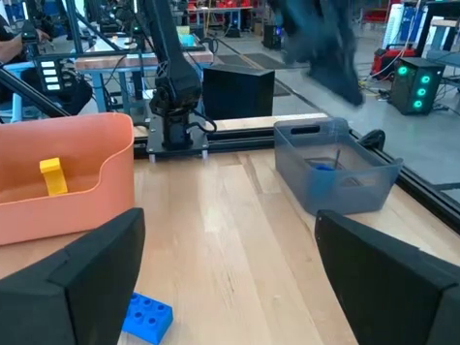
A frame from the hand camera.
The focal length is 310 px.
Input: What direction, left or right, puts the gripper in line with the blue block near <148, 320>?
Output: left
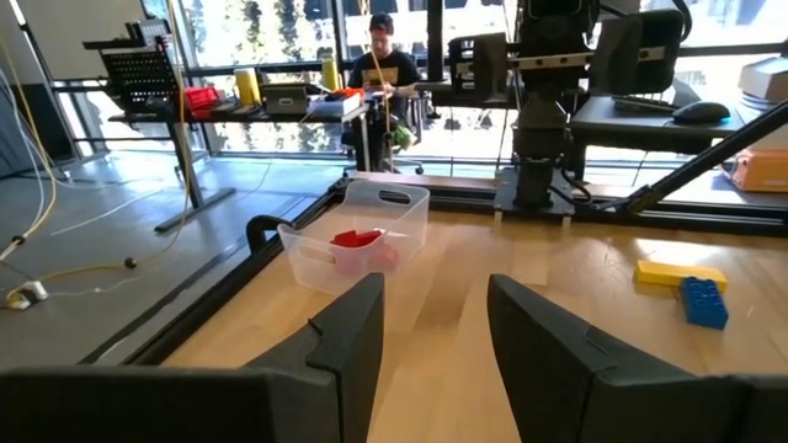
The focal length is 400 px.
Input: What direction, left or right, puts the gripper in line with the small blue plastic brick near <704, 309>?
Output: right
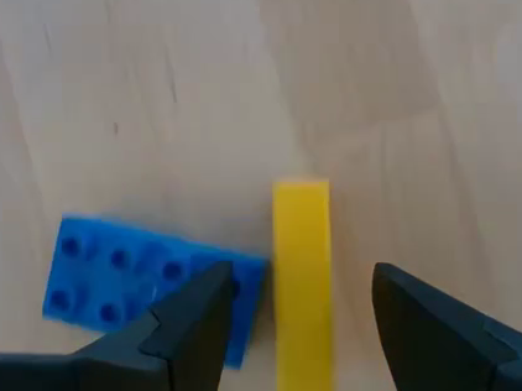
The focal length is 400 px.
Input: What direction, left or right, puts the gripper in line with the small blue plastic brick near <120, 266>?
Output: left
